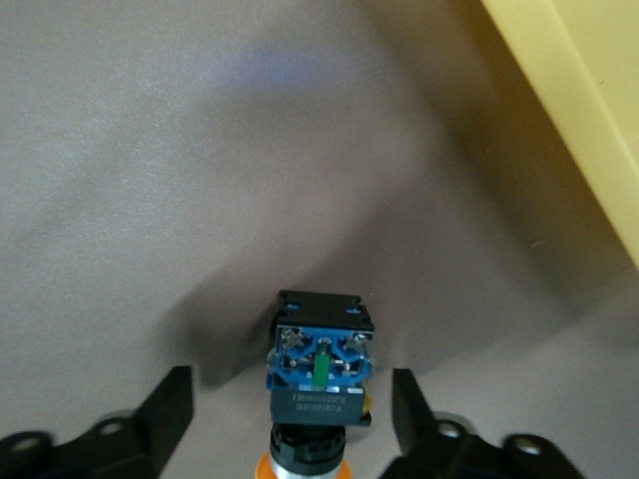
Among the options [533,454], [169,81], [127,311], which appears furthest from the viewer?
[127,311]

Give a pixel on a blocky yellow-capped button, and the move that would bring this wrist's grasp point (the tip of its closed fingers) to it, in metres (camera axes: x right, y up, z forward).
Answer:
(319, 374), offset (0.010, 0.015, -0.036)

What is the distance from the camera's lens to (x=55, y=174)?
0.130 meters

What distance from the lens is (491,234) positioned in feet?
0.482

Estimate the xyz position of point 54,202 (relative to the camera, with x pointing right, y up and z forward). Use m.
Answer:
(-0.093, 0.014, 0.133)

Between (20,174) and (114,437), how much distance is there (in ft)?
0.303

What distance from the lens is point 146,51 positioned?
0.401ft

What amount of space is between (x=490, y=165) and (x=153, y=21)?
0.123m

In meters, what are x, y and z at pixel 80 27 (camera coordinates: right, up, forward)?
(-0.075, 0.066, 0.119)

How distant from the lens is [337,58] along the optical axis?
0.415 ft

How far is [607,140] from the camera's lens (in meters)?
0.111

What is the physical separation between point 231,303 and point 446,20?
0.124 m

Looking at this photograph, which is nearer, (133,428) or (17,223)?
(133,428)

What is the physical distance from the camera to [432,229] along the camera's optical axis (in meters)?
0.145

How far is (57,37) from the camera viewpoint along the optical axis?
0.119 m

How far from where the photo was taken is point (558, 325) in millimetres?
160

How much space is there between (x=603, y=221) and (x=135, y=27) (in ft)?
0.588

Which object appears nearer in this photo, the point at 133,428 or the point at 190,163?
the point at 133,428
